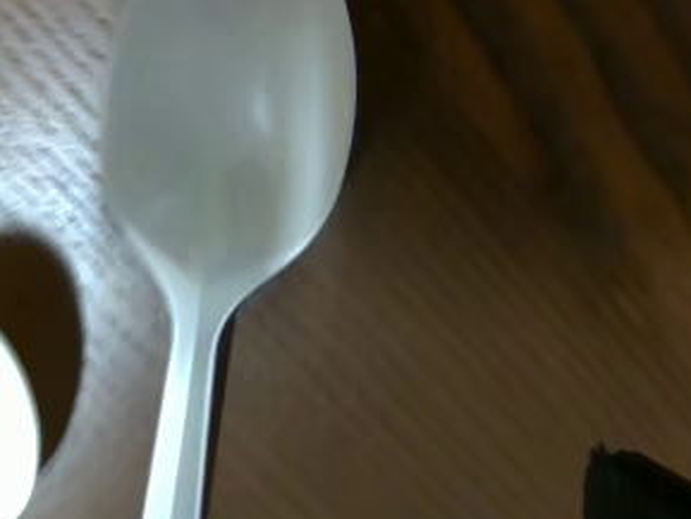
(1) Is it the case that the spot at column 199, row 34 lies farther from the camera than the spot at column 319, row 458?
Solution: No
(2) Is it the case that the spot at column 658, row 41 lies farther from the camera than the spot at column 603, row 331?
Solution: No
(3) The spot at column 639, row 135 is how far from the spot at column 1, row 474, in inches?
Solution: 5.1 in
